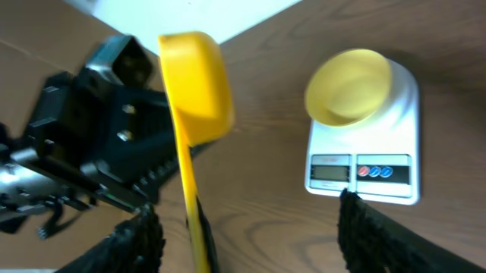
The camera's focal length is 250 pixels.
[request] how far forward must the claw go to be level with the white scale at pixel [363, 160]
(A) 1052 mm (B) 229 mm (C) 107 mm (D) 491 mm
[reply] B
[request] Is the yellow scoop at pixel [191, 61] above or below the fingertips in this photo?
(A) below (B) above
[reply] B
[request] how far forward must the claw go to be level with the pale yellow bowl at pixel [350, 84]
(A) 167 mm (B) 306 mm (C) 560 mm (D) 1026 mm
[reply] B
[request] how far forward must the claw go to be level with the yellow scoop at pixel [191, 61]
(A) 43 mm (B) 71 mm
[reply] A
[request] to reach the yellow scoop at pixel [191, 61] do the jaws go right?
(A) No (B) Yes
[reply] A
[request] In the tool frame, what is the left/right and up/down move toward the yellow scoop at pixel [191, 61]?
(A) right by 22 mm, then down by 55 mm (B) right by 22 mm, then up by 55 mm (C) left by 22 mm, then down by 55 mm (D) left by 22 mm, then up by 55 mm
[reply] D
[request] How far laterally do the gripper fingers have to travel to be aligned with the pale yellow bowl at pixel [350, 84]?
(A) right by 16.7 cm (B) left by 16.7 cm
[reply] A
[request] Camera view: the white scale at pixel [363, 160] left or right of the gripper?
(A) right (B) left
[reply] A
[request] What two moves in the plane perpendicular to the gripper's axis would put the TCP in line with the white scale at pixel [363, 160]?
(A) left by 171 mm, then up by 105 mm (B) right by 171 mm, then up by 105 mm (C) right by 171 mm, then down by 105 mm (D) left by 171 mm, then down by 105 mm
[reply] C
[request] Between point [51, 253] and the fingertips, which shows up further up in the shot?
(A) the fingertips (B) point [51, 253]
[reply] A
